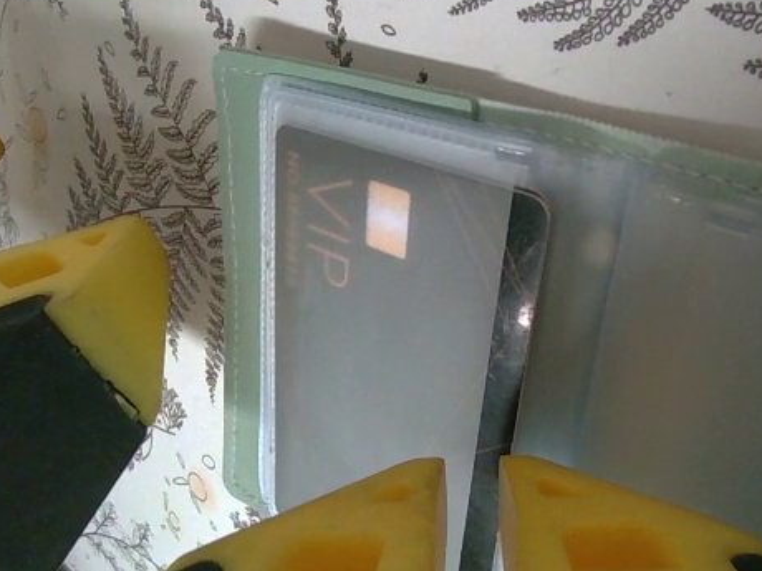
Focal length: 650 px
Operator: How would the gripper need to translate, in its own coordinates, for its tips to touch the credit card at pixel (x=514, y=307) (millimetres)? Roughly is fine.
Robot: right 7 mm / up 20 mm / forward 17 mm
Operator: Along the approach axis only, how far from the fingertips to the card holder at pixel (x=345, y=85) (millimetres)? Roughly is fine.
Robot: 47 mm
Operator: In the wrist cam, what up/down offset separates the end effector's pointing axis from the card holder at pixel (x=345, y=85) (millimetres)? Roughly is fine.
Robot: up 48 mm
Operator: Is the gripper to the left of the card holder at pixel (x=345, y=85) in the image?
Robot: no
